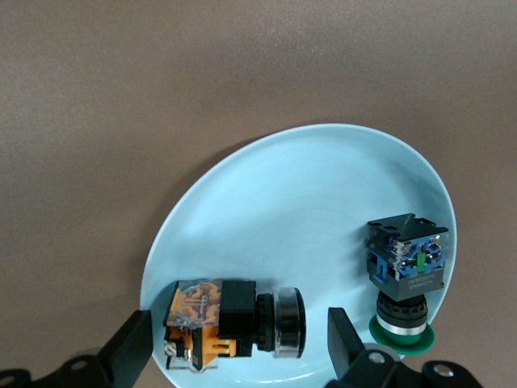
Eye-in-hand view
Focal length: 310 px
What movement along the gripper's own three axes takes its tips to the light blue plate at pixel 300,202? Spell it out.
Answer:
Three centimetres right, then six centimetres up, then one centimetre forward.
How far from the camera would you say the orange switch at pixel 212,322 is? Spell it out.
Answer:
Fourteen centimetres.
